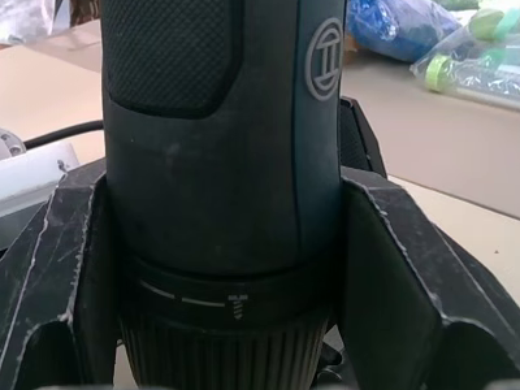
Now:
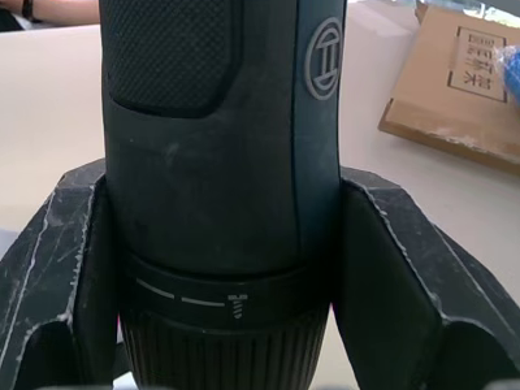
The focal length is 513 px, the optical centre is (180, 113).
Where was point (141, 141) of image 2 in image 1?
on the gripper
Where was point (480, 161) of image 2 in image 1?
hidden
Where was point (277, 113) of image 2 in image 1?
on the gripper
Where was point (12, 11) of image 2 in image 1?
out of view
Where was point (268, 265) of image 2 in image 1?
on the gripper
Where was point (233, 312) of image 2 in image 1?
on the gripper
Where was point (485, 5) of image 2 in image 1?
out of view
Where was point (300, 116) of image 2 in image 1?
on the gripper
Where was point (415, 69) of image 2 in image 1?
hidden
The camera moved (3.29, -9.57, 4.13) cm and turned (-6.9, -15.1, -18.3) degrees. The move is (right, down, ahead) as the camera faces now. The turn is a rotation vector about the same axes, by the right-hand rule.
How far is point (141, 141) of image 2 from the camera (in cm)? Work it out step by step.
Match in image 1: it moves with the camera, so can't triangulate
Estimated depth ≈ 7.1 cm
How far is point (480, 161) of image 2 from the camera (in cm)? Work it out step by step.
Match in image 1: hidden, so can't triangulate
Estimated depth ≈ 48.6 cm
